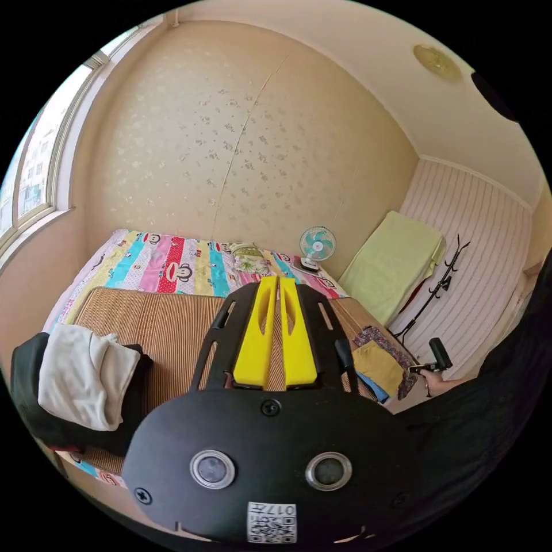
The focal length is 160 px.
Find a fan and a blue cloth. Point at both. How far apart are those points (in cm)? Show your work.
Fan: at (317, 244), depth ≈ 161.1 cm
Blue cloth: at (378, 391), depth ≈ 64.6 cm
Offset in the image plane ≈ 97.8 cm
Depth offset = 161.1 - 64.6 = 96.5 cm
Straight-line distance = √(offset in the image plane² + depth offset²) = √(97.8² + 96.5²) = 137.4 cm
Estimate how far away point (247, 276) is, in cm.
124.6
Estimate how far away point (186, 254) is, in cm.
114.6
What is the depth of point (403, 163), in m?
1.555
